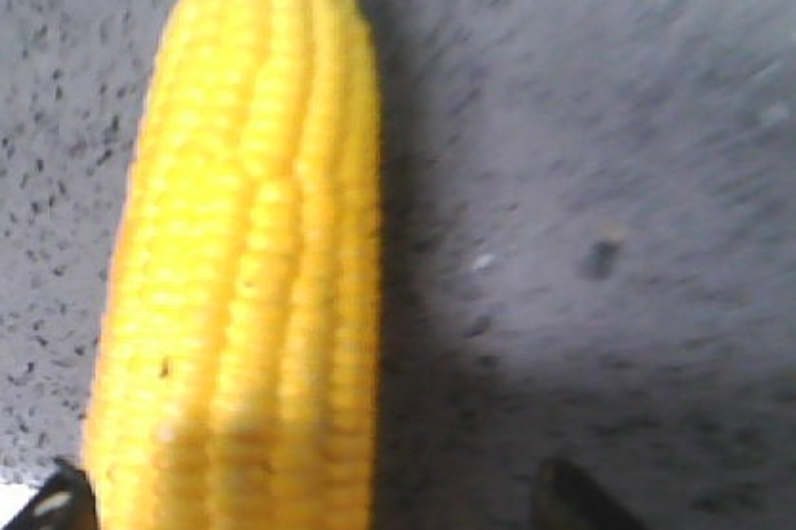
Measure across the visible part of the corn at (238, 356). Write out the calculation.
True size ≈ 4.6 cm
Edges: (101, 352), (377, 362)
Apparent size = √((377 − 101)² + (362 − 352)²) = 276 px
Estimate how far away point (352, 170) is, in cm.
15.4
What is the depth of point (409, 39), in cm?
19.3
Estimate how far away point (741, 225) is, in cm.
17.9
